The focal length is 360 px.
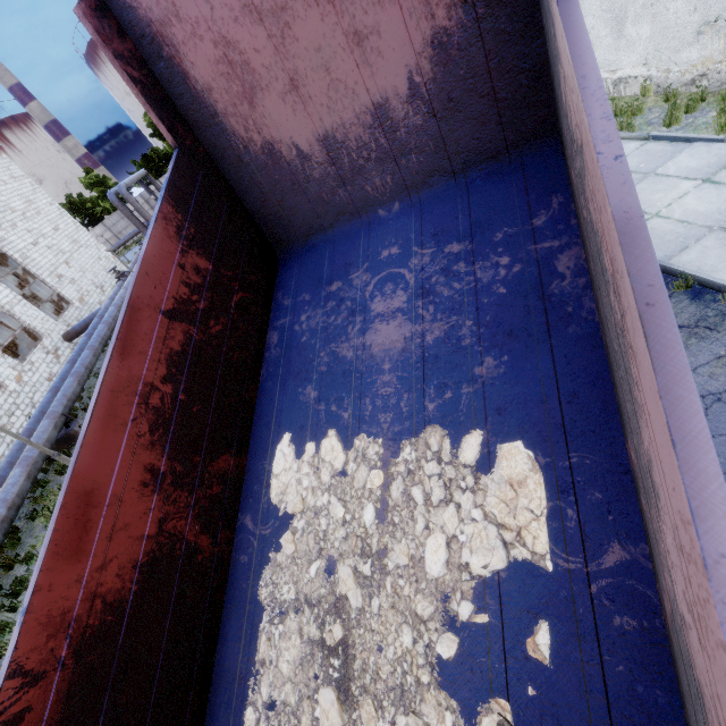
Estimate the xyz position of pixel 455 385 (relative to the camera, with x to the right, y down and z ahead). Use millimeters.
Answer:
(659, 158, 2588)

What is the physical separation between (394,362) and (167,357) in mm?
1828

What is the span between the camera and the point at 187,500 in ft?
9.46

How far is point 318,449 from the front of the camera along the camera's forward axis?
3.04 meters

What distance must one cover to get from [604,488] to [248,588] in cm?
268

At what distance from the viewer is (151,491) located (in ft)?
8.73

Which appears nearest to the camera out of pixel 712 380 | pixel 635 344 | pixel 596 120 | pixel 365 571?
pixel 635 344

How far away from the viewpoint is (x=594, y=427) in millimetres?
2059

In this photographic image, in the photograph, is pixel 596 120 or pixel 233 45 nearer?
pixel 596 120

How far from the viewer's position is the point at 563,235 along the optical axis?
254 cm

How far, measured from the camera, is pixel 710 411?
4.05 metres

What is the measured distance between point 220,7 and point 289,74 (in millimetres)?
639

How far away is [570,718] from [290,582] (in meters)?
1.81

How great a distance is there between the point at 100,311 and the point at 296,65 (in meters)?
21.1

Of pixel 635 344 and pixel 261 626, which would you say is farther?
pixel 261 626

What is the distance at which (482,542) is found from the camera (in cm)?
213

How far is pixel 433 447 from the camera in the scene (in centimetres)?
248

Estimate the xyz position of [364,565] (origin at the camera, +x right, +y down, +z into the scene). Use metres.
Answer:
(0.01, 1.37, 2.46)

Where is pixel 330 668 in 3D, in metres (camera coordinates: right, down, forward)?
(-0.21, 1.97, 2.34)

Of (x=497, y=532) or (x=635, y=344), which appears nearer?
(x=635, y=344)

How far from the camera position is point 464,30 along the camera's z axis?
251cm

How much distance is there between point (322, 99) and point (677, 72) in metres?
10.1

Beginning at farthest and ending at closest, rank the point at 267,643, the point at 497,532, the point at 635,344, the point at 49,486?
1. the point at 49,486
2. the point at 267,643
3. the point at 497,532
4. the point at 635,344
